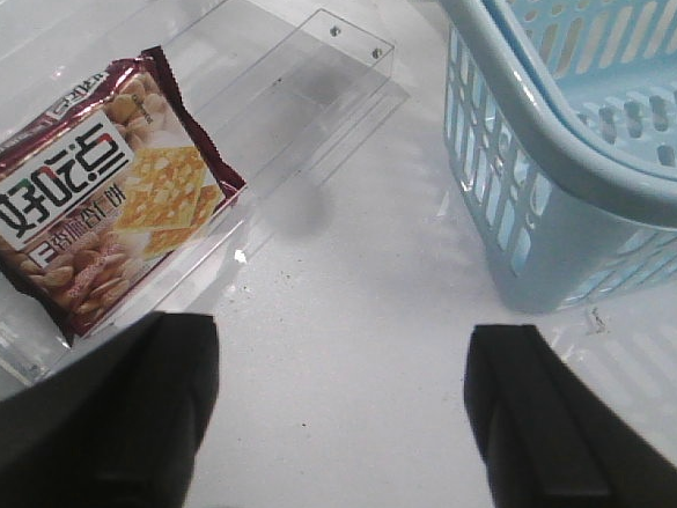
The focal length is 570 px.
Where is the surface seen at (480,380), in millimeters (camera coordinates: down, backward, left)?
(23, -104, -26)

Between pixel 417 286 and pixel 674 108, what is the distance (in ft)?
0.845

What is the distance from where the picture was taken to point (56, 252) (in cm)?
31.5

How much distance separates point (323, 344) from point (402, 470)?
0.287 feet

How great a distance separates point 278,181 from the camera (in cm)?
43.0

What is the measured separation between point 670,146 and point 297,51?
1.023 ft

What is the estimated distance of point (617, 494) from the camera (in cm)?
7.0

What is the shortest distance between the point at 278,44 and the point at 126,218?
9.62 inches

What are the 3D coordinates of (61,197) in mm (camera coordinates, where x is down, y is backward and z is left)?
(-30, -305, 147)

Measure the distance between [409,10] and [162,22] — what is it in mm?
229

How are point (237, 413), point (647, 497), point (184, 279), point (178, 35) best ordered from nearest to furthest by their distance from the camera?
point (647, 497), point (237, 413), point (184, 279), point (178, 35)

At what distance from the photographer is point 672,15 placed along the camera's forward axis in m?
0.409

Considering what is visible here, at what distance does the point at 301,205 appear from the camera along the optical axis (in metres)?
0.419

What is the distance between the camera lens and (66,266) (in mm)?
323

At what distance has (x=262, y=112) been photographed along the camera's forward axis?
0.464 meters

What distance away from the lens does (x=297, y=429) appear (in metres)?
0.341

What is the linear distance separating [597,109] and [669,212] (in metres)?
0.280

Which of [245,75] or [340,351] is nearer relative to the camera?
[340,351]

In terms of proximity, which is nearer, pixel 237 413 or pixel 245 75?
pixel 237 413

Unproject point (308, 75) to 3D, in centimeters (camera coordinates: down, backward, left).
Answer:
(-15.3, -48.3, 2.6)

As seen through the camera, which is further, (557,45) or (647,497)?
(557,45)

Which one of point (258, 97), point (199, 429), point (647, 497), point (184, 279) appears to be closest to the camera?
point (647, 497)

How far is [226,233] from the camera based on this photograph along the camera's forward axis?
0.408 metres
